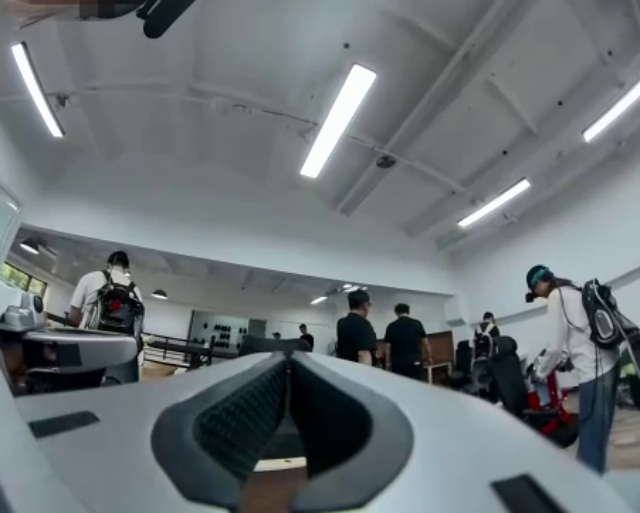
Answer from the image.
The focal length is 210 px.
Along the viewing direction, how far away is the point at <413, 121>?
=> The depth is 224 centimeters.
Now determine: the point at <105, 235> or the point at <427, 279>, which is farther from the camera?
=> The point at <427, 279> is more distant.
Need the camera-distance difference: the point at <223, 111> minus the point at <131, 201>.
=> Roughly -85 centimeters.
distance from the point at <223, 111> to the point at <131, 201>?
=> Around 217 centimeters.
